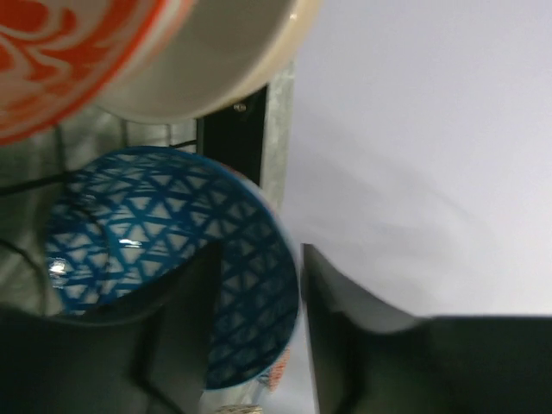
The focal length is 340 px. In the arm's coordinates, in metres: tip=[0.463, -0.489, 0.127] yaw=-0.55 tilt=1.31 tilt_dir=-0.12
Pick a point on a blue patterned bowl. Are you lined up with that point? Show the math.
Blue patterned bowl: at (133, 215)
Going straight down, the gripper lands at: (110, 221)
Error right in the picture: about 0.011 m
Error up in the picture: about 0.000 m
Picture right, in the arm's axes = (cos(yaw), sin(yaw)) = (cos(-0.55), sin(-0.55)) = (0.853, -0.523)
Picture up, in the arm's axes = (-sin(yaw), cos(yaw)) = (0.523, 0.853)
Move = error right * picture right + error up * picture up = 0.011 * (0.853, -0.523) + 0.000 * (0.523, 0.853) = (0.009, -0.006) m
Goal = tip + move = (0.463, -0.489) + (0.009, -0.006) = (0.472, -0.495) m
Length of the move = sqrt(0.009^2 + (-0.006)^2) = 0.011 m
Lined up (within 0.02 m)? 0.011 < 0.02, so yes
